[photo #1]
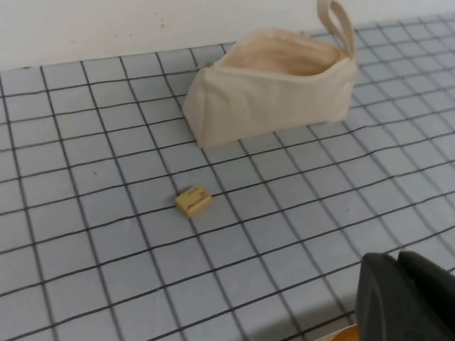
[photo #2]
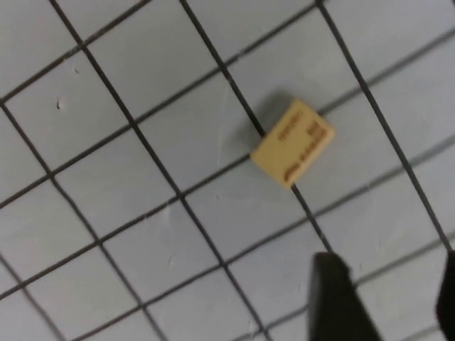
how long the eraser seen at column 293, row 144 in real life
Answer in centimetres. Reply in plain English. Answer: My estimate is 3.6 cm.
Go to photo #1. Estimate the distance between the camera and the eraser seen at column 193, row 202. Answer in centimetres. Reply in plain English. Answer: 45.0 cm or so.
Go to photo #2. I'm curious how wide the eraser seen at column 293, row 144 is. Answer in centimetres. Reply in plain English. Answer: Probably around 2.6 cm.
